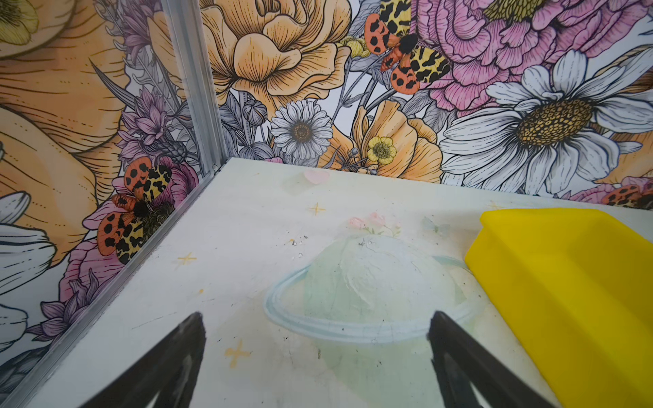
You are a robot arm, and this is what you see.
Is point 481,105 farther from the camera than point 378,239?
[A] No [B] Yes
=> B
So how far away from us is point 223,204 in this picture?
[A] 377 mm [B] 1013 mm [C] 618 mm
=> A
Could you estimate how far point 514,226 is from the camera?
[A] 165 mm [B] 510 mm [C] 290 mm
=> C
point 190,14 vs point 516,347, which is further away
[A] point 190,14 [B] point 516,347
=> A
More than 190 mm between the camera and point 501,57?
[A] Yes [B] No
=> A
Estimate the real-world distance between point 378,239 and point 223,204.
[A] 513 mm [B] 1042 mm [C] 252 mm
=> C
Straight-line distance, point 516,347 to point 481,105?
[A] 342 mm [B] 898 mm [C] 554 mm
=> A
